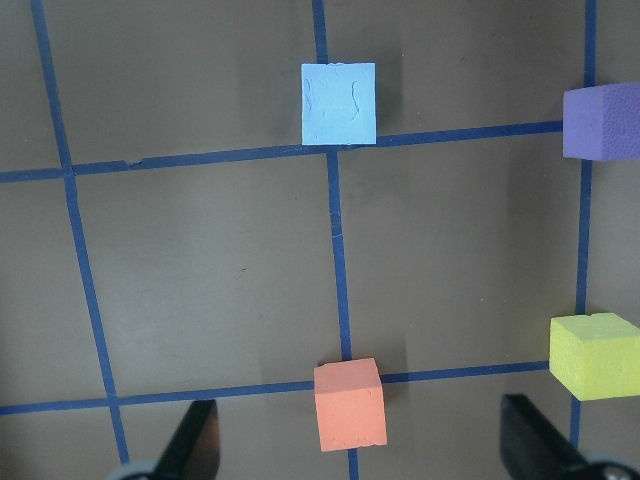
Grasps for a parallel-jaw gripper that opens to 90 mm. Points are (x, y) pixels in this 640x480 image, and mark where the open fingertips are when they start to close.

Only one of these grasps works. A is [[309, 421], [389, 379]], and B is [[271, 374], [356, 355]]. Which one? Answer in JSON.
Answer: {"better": "A", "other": "slips"}

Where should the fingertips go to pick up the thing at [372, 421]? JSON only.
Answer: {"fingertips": [[306, 406], [391, 396]]}

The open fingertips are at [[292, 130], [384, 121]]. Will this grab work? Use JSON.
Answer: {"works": true}

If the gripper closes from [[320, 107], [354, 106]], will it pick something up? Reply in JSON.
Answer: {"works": false, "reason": "too_narrow"}

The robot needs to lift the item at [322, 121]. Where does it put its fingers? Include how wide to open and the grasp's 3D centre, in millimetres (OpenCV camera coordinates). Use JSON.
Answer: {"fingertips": [[290, 107], [384, 106]], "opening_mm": 79, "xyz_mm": [13, -112, 391]}

